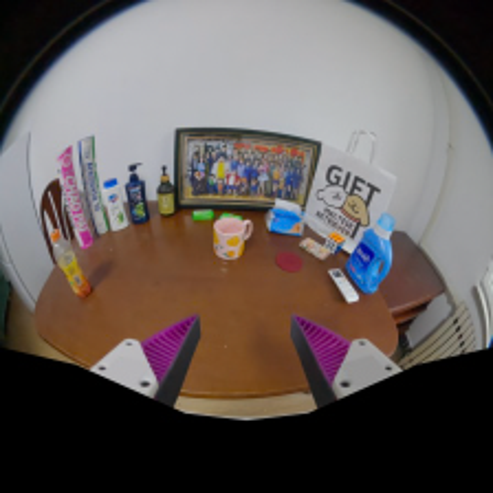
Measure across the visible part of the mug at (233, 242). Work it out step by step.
Real span: about 13.3 cm
Edges: (233, 216), (233, 258)
Apparent span = 258 - 216 = 42 px
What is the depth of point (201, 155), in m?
0.710
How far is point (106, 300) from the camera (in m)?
0.405
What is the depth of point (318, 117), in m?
0.685
